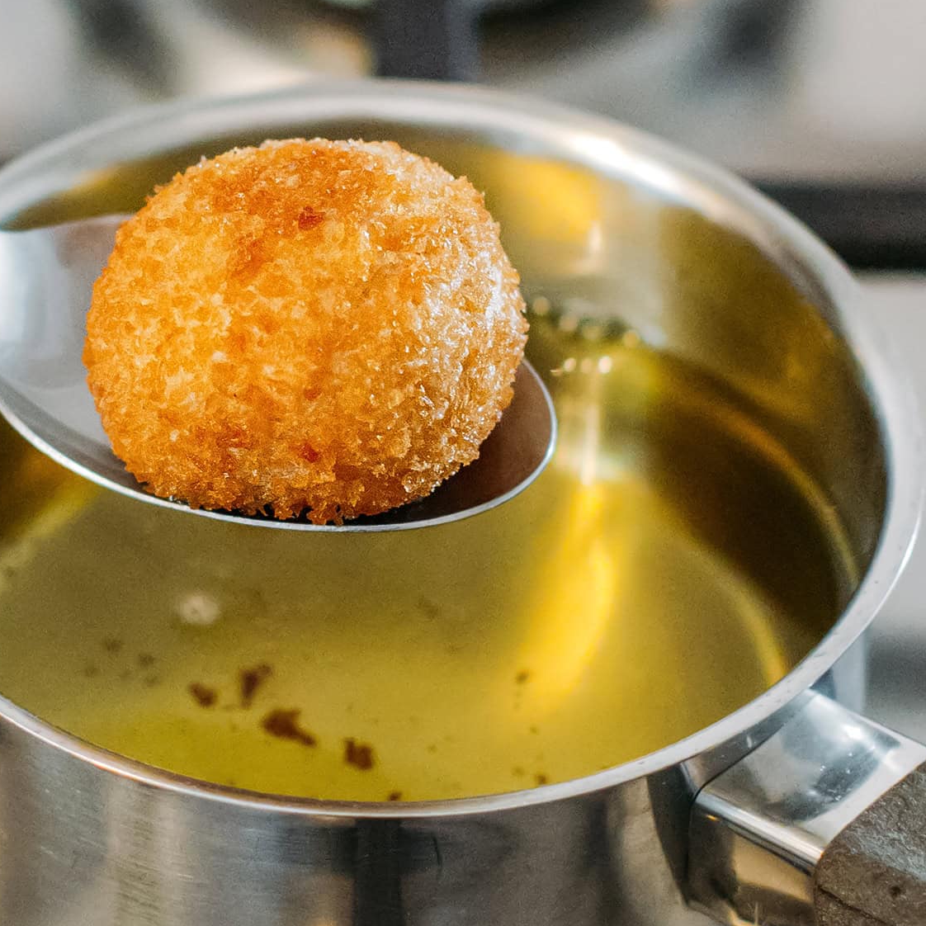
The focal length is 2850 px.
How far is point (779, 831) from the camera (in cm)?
28.8
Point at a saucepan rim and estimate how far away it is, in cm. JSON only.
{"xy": [428, 115], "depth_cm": 38.8}
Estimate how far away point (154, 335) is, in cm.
33.4
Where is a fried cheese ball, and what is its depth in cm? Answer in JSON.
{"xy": [305, 329], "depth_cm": 32.8}
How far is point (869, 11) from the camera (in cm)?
49.6
